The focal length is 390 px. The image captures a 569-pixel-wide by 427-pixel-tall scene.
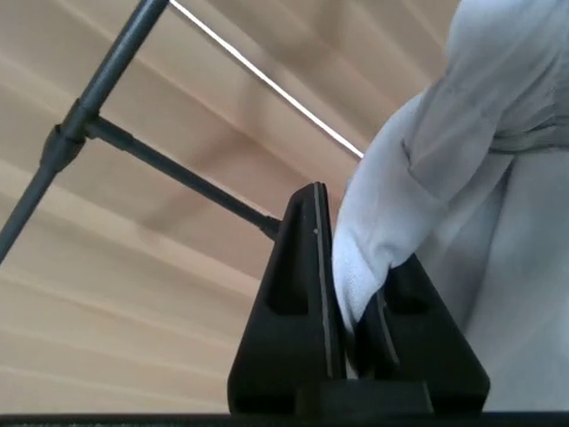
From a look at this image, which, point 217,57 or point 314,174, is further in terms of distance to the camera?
point 314,174

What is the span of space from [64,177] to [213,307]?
0.49 meters

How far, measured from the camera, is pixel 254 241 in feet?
3.03

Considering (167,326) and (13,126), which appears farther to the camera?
(167,326)

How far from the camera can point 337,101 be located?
756mm

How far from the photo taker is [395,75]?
749 millimetres

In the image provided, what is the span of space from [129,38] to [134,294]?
631 mm

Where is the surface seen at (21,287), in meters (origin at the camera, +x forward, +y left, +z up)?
(0.865, 0.570, -0.162)

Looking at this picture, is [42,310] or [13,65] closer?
[13,65]

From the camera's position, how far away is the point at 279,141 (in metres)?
0.80

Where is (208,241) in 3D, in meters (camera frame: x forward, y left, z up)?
(0.887, 0.171, -0.063)

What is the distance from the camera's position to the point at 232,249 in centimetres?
91.8

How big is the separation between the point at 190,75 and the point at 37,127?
0.27m

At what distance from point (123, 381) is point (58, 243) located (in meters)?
0.51

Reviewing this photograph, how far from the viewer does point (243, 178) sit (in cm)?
81.7

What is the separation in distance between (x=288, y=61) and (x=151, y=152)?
353 millimetres

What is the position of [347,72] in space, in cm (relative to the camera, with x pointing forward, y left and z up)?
(74.0, -12.4, 27.2)

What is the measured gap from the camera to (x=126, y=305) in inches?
37.74

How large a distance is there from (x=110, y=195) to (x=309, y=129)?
41.4 centimetres

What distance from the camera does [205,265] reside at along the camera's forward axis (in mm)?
933

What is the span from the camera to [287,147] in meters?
0.81
